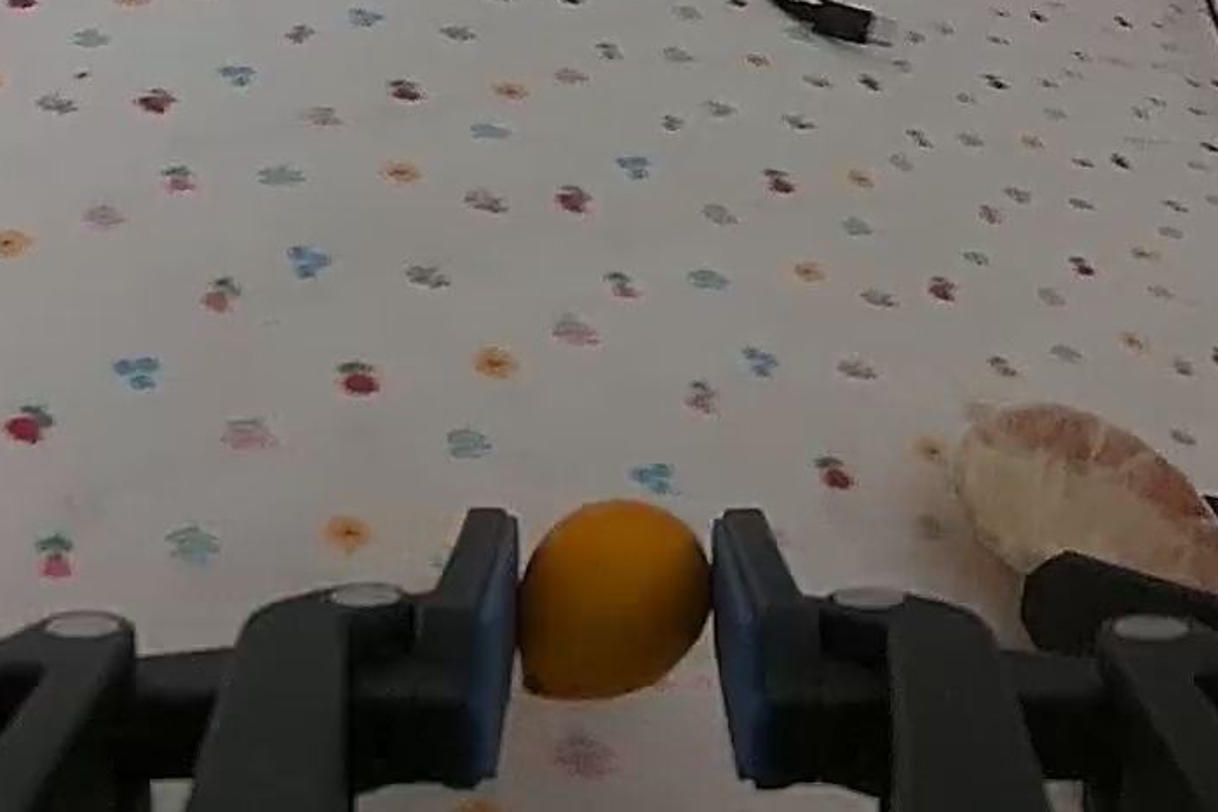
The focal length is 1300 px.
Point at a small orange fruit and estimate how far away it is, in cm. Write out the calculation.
Position in the image: (614, 591)
Opposite edges: (614, 500), (614, 696)
Size in pixels = 696 - 500 = 196 px
True size ~ 2.2 cm
Distance from the camera = focal length * true size / size in pixels = 1300 * 2.2 / 196 = 14.6 cm
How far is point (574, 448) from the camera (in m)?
0.218
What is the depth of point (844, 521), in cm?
22.6
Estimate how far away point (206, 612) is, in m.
0.170
